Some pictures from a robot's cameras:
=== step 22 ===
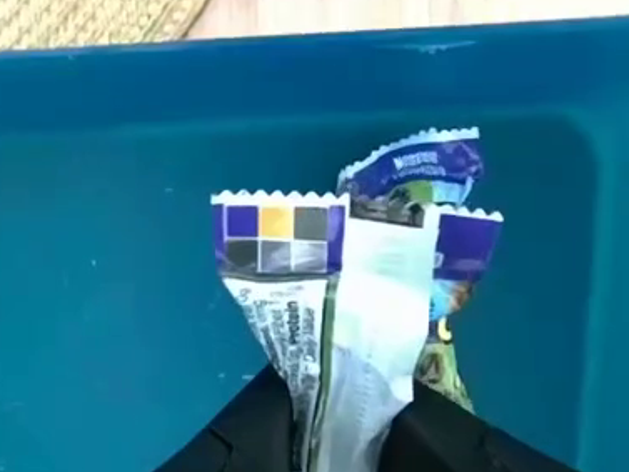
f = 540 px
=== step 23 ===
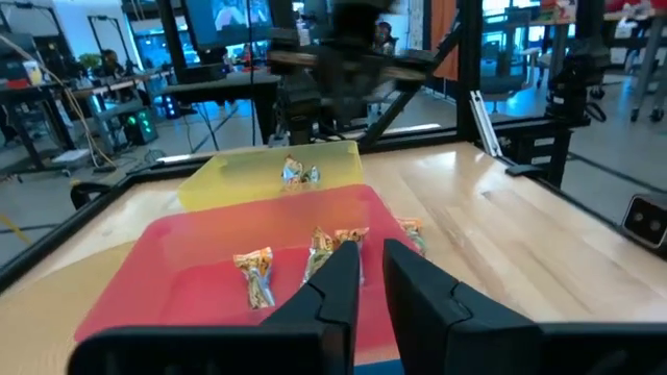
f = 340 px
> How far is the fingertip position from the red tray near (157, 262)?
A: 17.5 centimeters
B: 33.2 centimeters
B
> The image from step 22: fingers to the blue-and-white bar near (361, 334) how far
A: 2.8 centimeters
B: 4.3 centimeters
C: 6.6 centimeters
A
